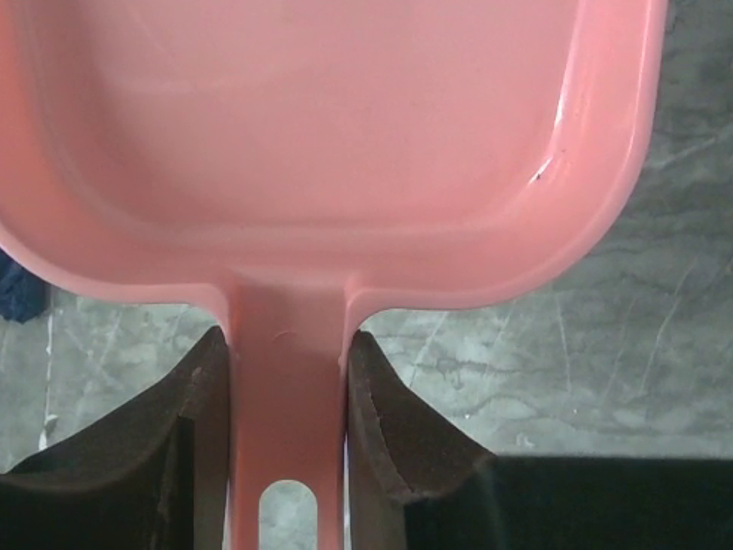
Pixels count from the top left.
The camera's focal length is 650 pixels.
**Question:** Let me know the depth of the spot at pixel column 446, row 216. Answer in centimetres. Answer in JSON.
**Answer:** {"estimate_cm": 15.0}

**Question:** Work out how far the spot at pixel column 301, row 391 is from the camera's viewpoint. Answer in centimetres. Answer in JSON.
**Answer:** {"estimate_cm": 13.2}

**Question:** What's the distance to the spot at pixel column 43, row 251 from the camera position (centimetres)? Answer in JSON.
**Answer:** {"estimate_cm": 12.8}

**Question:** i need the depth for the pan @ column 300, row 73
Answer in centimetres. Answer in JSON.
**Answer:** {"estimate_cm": 14.2}

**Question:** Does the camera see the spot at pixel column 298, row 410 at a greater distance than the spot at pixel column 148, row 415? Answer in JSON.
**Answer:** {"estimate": true}

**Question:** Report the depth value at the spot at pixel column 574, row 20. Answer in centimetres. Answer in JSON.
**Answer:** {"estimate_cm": 14.0}

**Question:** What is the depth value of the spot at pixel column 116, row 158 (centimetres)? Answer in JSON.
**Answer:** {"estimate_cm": 14.4}

